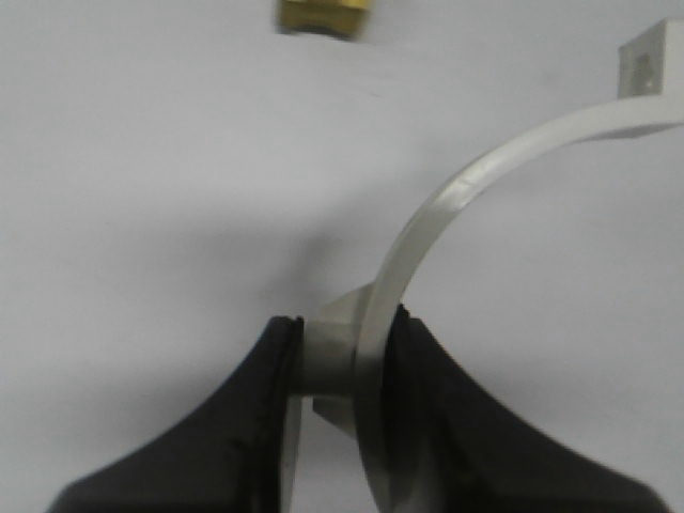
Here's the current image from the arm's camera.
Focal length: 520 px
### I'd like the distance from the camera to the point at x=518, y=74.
9 in

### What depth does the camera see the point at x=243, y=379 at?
4 in

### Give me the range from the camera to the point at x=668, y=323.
9 in

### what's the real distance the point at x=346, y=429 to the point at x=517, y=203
5 in

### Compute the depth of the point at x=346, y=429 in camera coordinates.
5 in

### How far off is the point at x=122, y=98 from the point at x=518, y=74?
6 in

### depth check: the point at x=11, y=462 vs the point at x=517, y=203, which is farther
The point at x=517, y=203

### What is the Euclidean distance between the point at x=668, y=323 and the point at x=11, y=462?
11 in

